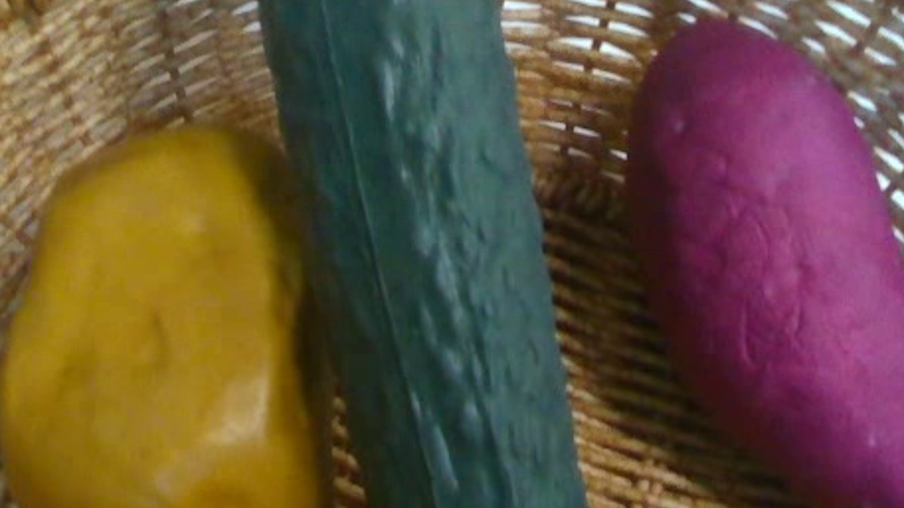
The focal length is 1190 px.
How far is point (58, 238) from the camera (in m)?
0.21
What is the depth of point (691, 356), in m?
0.22
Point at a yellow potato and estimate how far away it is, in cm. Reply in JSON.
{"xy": [159, 374], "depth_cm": 19.4}
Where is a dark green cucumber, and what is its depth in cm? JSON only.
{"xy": [448, 344], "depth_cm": 17.6}
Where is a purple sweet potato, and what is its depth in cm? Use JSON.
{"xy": [790, 285], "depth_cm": 20.8}
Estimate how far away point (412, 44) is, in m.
0.18
